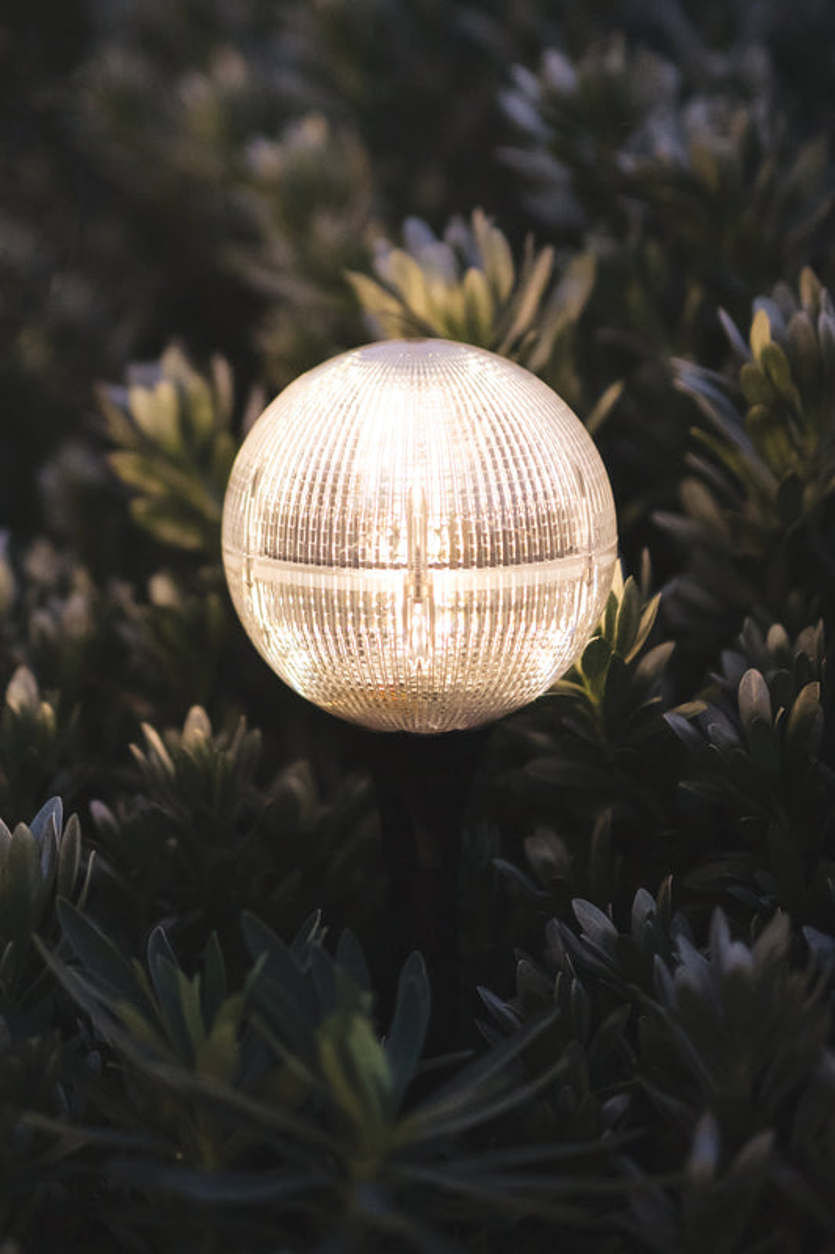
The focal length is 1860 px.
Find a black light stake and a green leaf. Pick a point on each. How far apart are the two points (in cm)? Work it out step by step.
Black light stake: at (426, 853), depth ≈ 59.3 cm
Green leaf: at (408, 1027), depth ≈ 50.5 cm
Gap in the image plane ≈ 3.7 cm
Depth gap = 59.3 - 50.5 = 8.8 cm
Total distance = √(gap in the image plane² + depth gap²) = √(3.7² + 8.8²) = 9.5 cm
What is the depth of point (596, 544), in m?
0.57
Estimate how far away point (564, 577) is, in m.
0.55
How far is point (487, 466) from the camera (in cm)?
54.6
